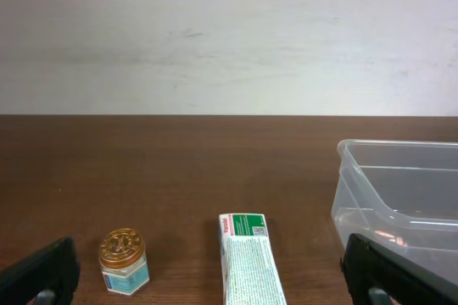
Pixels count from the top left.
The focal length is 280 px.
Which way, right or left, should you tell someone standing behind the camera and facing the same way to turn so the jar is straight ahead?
Left
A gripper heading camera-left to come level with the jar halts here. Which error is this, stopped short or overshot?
Stopped short
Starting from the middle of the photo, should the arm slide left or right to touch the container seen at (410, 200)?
Right
